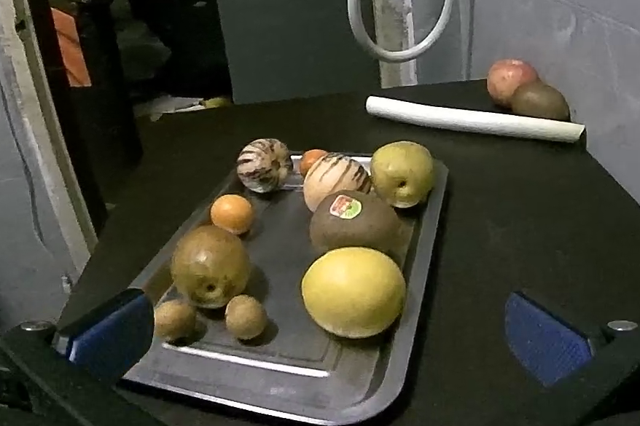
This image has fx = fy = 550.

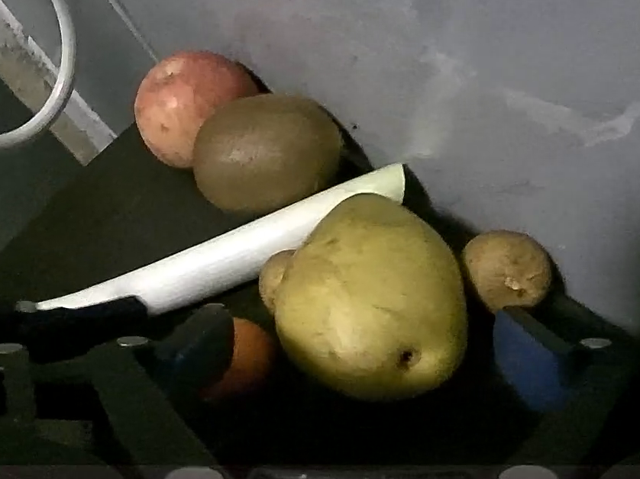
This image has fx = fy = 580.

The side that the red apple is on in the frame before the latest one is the right.
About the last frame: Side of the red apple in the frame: left.
